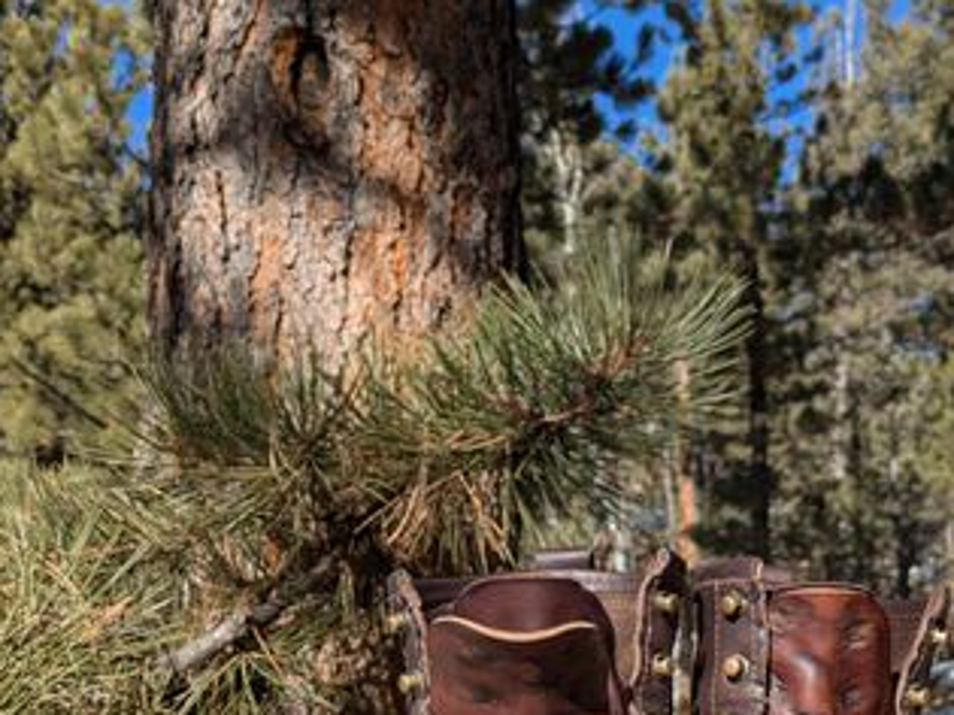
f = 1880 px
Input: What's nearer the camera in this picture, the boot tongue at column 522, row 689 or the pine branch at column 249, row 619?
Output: the boot tongue
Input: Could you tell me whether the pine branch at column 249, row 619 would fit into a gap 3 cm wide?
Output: yes
